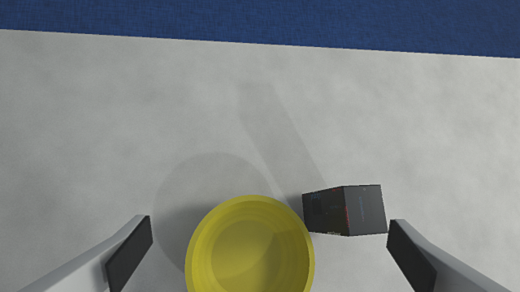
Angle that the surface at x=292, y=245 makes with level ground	51 degrees
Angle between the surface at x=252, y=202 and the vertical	23 degrees
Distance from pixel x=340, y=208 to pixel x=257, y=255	78 mm
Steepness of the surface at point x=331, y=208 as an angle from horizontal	90 degrees
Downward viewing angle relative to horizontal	70 degrees
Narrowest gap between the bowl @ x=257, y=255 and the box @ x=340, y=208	7 mm
